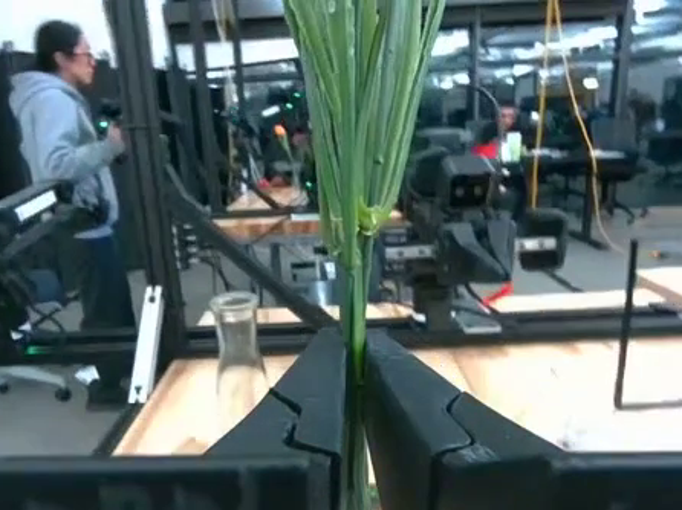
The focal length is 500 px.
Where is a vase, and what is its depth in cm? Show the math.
Location: (242, 384)
Opposite edges: (219, 363), (262, 361)
Apparent size = √((262 − 219)² + (363 − 361)²) = 43 px
Real size ≈ 4.1 cm
Distance from the camera = focal length × real size ÷ apparent size = 500 × 4.1 ÷ 43 = 47.7 cm
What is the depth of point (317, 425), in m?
0.066
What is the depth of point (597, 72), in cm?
388.2
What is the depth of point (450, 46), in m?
3.930
